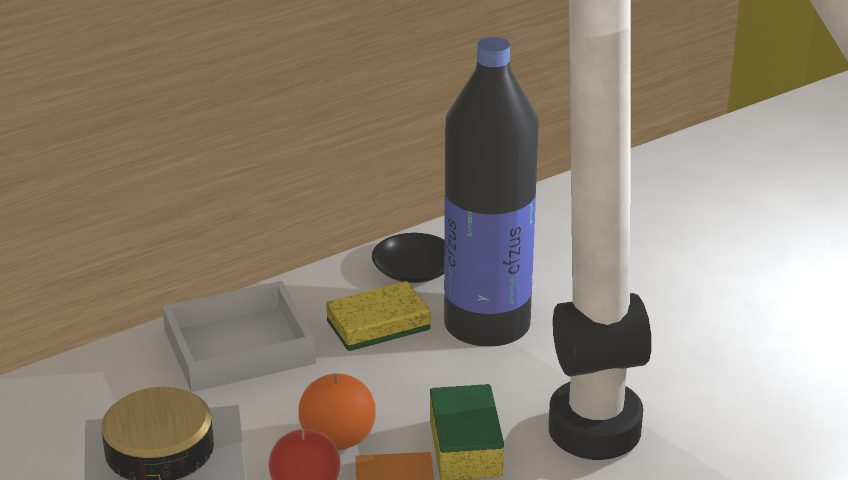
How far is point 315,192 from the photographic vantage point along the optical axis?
3.52 meters

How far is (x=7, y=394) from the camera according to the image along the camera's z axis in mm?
1577

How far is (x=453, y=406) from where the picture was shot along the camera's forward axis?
1.50m

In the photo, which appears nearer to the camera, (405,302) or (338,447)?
(338,447)

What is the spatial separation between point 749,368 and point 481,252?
287 mm

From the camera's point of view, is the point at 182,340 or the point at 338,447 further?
the point at 182,340

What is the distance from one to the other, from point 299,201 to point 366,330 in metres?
1.88

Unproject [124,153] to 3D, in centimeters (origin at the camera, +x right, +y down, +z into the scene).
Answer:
(-66.6, -19.2, 366.5)

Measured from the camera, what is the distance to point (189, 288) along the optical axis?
3.22 meters

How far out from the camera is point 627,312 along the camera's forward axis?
4.737 ft

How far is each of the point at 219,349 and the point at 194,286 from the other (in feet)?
5.30

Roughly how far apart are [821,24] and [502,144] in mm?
1592

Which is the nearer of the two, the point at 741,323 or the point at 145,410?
the point at 145,410

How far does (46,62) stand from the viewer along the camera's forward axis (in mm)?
4041

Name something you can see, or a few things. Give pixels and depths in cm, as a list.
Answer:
- tray [238, 336]: 165.0 cm
- sponge [378, 315]: 164.2 cm

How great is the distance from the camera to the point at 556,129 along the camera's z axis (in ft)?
12.31

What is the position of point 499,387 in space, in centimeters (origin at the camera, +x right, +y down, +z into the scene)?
(7.3, 14.2, 158.4)

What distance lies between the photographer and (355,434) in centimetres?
147.8
